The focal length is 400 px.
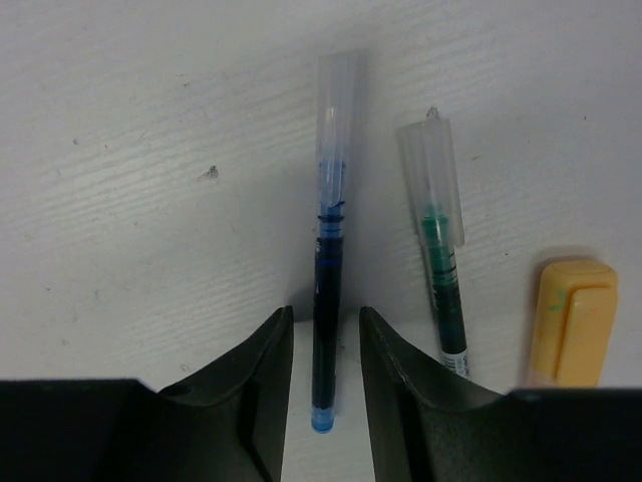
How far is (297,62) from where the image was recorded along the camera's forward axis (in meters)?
0.122

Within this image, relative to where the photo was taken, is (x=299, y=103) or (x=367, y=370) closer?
(x=367, y=370)

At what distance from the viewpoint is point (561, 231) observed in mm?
137

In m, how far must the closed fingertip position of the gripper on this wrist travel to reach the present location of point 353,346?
0.026

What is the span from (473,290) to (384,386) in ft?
0.276

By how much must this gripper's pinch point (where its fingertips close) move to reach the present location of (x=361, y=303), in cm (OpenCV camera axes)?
(1.4, 0.4, 0.1)

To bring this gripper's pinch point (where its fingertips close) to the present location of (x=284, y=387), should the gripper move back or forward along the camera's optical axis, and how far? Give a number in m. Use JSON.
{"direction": "back", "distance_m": 0.046}

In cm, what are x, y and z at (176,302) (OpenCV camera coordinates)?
(-6.0, 2.2, 15.4)

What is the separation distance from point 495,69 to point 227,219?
10.0cm

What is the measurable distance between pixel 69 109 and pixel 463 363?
165 millimetres

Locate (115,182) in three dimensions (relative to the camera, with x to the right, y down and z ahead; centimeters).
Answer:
(-7.5, -2.3, 13.8)

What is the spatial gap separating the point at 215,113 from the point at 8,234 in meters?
0.094

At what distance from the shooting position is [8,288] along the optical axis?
0.508 ft

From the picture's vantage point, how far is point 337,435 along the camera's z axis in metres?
0.174

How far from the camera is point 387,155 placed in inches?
5.13

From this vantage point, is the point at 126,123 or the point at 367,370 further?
the point at 126,123

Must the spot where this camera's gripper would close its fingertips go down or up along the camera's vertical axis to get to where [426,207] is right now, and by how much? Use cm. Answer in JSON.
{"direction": "up", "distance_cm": 3.1}

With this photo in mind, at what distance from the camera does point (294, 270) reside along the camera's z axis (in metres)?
0.147

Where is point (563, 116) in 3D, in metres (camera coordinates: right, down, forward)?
(0.075, -0.041, 0.124)

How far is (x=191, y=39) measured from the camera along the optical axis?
121mm

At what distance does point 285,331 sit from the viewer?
0.385ft

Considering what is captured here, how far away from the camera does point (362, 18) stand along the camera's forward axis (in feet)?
0.384

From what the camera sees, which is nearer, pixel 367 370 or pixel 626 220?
pixel 367 370

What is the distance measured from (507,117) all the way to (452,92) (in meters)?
0.019

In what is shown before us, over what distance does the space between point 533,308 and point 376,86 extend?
0.099 m
